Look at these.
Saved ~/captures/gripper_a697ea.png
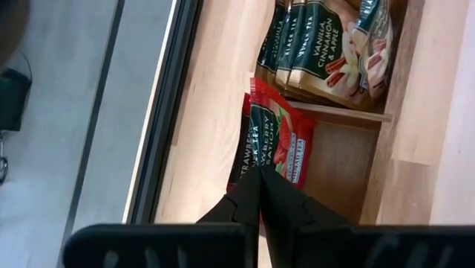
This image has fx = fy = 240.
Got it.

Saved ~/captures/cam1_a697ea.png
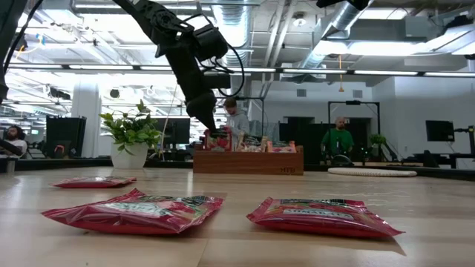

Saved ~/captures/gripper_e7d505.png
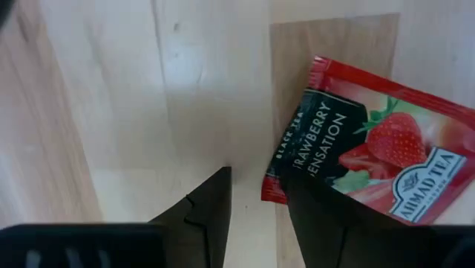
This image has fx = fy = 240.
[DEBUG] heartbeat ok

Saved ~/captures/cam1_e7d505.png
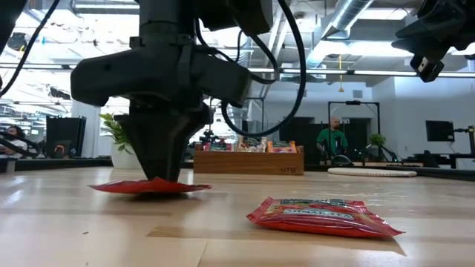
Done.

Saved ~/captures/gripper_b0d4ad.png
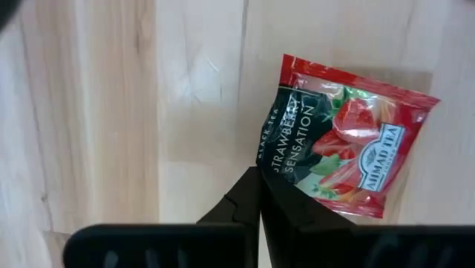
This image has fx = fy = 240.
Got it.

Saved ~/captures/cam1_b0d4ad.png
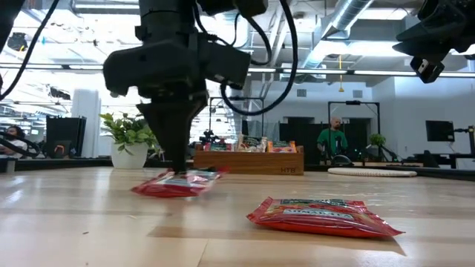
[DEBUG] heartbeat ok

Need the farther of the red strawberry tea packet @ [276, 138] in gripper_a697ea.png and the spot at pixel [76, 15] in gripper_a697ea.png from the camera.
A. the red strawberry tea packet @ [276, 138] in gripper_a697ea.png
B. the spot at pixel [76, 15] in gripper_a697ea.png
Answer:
B.
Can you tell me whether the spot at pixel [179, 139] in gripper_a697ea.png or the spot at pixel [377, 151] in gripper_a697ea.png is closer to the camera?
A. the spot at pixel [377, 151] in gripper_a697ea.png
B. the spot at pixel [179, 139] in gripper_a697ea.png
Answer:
A.
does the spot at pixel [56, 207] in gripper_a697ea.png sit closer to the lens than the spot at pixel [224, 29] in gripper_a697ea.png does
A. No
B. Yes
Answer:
A.
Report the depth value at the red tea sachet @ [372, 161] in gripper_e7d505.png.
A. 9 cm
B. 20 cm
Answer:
A.
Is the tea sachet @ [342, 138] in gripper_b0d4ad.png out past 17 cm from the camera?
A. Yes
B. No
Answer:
B.
